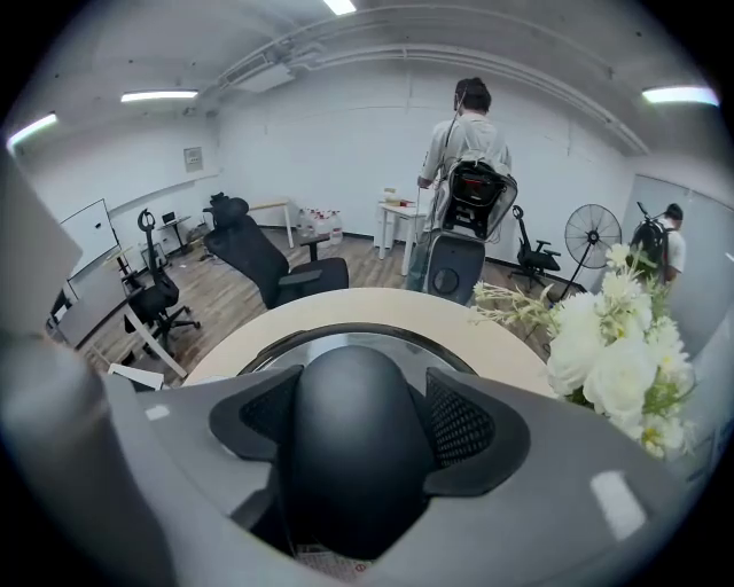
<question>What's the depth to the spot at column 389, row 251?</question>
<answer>262.4 centimeters.</answer>
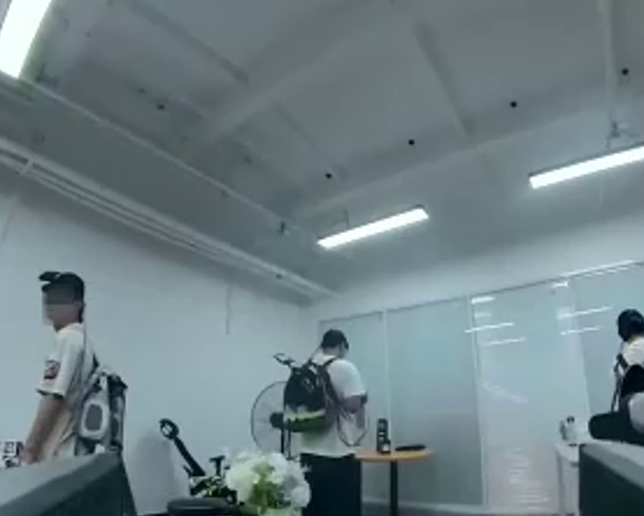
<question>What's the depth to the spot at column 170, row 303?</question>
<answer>355.5 centimeters.</answer>
